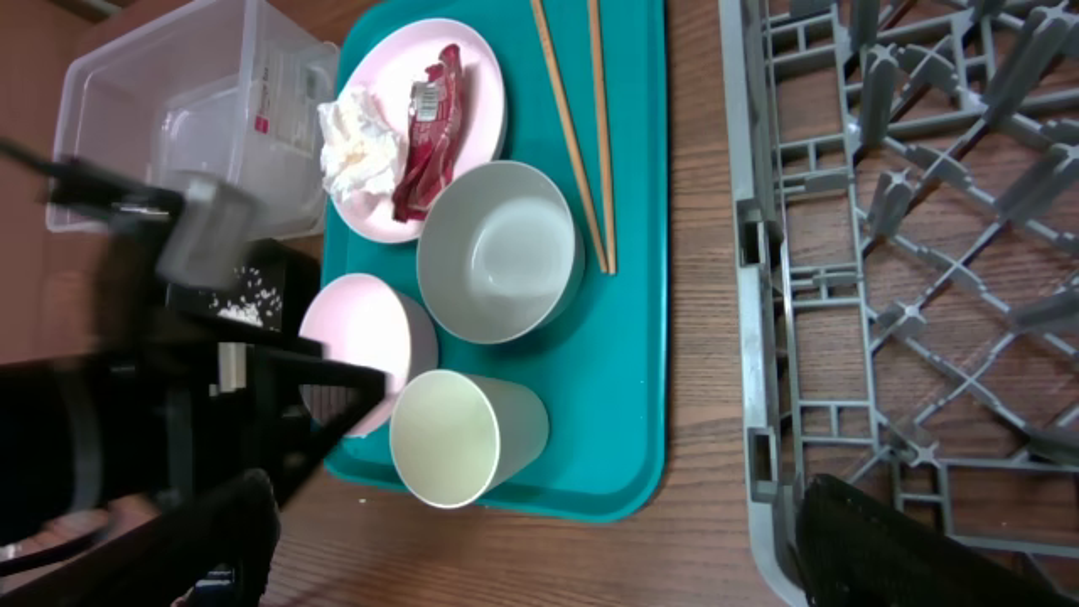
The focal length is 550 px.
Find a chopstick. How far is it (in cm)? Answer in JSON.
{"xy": [575, 154], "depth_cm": 38.0}
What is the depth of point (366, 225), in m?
0.457
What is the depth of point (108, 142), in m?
0.602
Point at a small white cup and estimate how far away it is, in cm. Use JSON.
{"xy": [469, 429], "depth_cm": 31.4}
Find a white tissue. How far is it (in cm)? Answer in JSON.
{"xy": [365, 150], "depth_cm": 44.1}
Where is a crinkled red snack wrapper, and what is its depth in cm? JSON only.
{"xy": [435, 107], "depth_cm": 43.3}
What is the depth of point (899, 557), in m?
0.069
